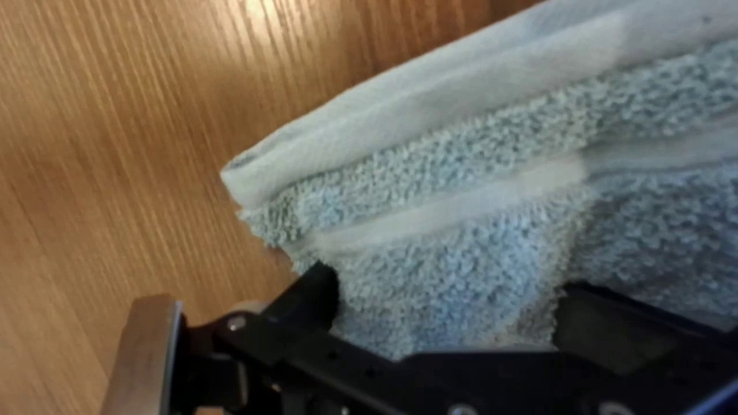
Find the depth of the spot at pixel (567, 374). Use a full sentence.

The camera sees the spot at pixel (567, 374) at a depth of 8.7 centimetres.

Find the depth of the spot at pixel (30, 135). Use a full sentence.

The camera sees the spot at pixel (30, 135) at a depth of 14.9 centimetres.

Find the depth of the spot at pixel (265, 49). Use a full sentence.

The camera sees the spot at pixel (265, 49) at a depth of 12.4 centimetres.

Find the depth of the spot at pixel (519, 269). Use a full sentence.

The camera sees the spot at pixel (519, 269) at a depth of 12.0 centimetres.

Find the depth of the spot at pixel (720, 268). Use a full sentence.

The camera sees the spot at pixel (720, 268) at a depth of 11.1 centimetres.

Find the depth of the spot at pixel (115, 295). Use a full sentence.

The camera sees the spot at pixel (115, 295) at a depth of 17.1 centimetres.

